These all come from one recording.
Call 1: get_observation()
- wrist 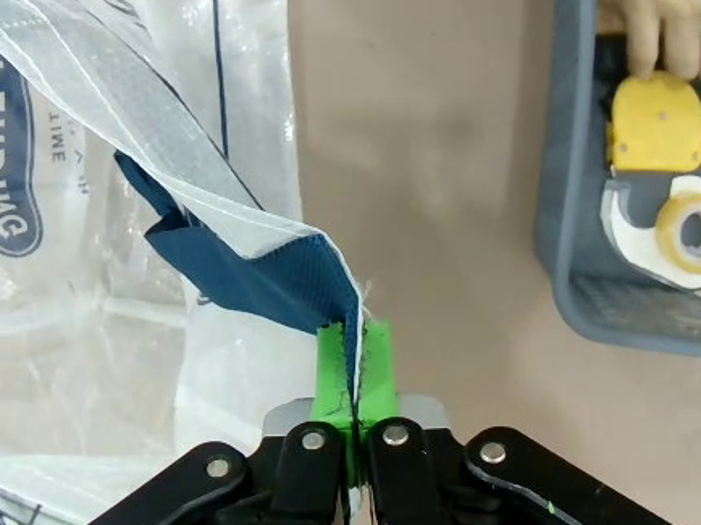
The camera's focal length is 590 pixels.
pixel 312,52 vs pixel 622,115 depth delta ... 4.9 cm.
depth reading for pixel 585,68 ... 22.6 cm.
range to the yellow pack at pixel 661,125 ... 30.4 cm.
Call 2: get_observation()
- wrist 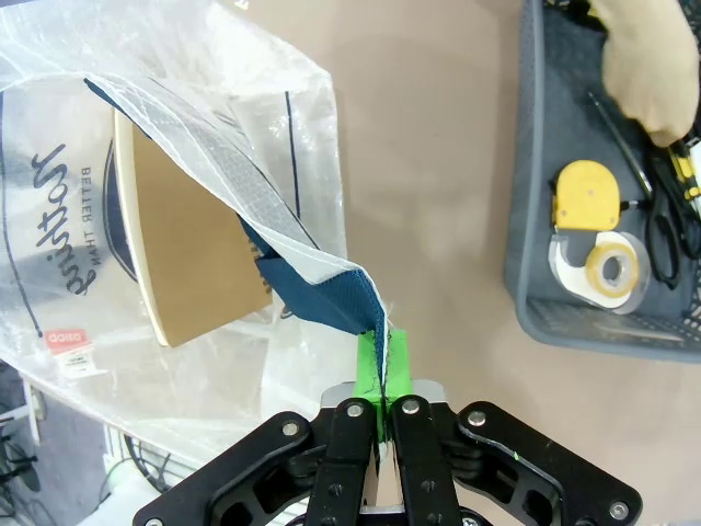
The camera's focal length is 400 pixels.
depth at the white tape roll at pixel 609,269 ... 32.1 cm.
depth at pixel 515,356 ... 34.3 cm.
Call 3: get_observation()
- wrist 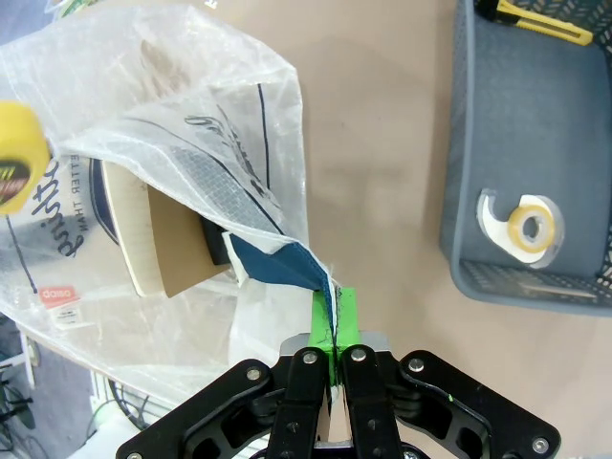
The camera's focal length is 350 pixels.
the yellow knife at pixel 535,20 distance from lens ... 28.5 cm.
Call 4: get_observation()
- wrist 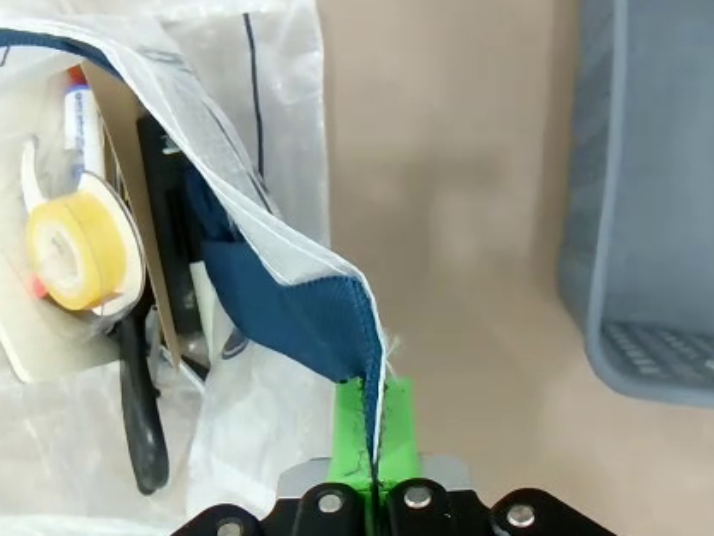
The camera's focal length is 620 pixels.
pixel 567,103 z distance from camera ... 34.5 cm.
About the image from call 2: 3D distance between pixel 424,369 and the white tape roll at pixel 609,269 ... 20.4 cm.
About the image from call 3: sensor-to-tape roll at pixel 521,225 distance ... 31.8 cm.
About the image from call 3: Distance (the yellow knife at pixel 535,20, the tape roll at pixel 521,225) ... 25.0 cm.
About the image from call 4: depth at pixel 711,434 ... 33.6 cm.
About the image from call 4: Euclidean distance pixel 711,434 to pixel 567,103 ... 22.3 cm.
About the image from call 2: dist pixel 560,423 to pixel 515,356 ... 9.1 cm.
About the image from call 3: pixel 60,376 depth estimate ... 178.0 cm.
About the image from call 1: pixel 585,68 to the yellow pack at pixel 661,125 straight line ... 11.3 cm.
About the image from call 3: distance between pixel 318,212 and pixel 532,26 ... 35.0 cm.
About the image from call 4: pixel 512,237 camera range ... 35.2 cm.
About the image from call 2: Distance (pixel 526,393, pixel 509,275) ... 12.0 cm.
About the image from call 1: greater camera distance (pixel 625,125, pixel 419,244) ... Pixel 419,244.
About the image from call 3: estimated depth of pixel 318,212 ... 36.6 cm.
